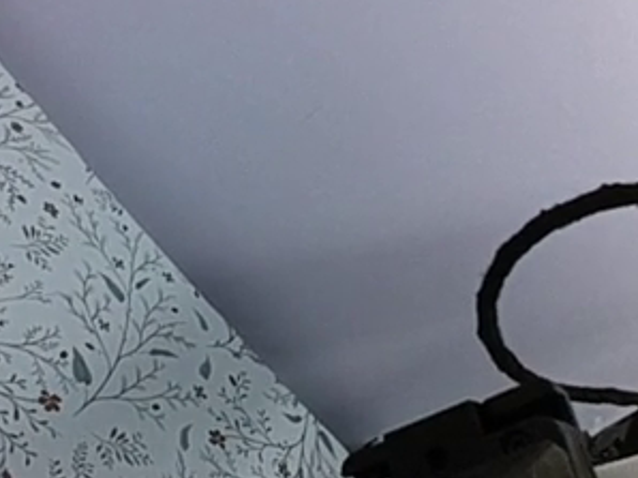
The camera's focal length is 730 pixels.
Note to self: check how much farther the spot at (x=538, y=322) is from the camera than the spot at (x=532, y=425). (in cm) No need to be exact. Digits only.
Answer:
54
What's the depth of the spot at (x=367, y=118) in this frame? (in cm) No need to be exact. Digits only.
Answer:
70
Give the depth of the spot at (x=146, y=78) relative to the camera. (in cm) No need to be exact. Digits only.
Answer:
74
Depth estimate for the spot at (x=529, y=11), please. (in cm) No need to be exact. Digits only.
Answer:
64
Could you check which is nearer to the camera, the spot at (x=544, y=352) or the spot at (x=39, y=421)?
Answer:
spot at (x=39, y=421)
